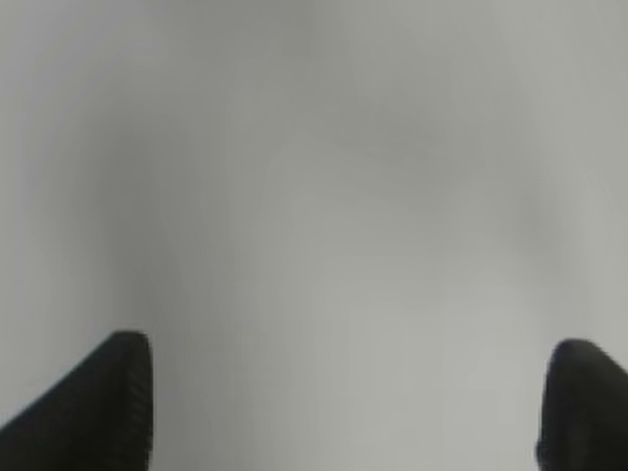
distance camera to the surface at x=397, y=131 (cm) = 26.3
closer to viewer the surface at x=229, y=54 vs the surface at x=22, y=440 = surface at x=22, y=440
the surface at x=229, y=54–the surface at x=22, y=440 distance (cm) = 19.8
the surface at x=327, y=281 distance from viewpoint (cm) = 26.8
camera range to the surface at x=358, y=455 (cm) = 27.0
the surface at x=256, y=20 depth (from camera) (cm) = 26.8
